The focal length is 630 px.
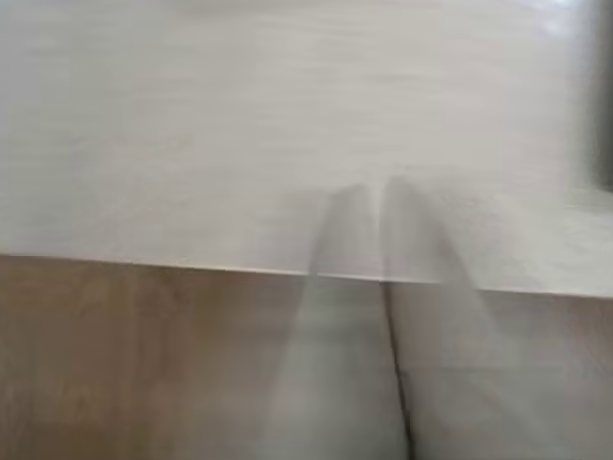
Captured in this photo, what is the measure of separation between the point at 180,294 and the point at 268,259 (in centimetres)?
85.8

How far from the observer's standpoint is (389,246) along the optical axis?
286 mm

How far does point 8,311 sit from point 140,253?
3.190 feet

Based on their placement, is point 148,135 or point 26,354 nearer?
point 148,135

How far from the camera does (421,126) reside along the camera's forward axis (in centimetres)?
28.4

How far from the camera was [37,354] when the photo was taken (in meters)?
1.132

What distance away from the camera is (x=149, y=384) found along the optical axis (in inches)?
44.64

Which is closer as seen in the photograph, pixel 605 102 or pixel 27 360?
pixel 605 102

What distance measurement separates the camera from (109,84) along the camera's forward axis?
278 millimetres

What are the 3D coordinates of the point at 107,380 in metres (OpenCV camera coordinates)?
(-0.362, 0.273, 1.135)

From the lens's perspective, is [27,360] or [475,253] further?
[27,360]

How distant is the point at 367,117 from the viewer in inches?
11.13

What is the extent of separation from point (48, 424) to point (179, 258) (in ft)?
3.366

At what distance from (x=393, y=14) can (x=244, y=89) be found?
2.92 inches

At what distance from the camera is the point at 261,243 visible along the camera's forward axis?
0.283 metres

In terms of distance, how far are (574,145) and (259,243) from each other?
15.1cm

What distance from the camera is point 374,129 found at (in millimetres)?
283

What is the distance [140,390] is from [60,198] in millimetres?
931

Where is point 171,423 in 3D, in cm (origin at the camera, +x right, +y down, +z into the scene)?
(-24.8, 35.6, 114.6)

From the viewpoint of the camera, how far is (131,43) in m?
0.278

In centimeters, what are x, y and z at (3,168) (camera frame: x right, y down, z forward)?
(-13.3, -2.7, 27.7)
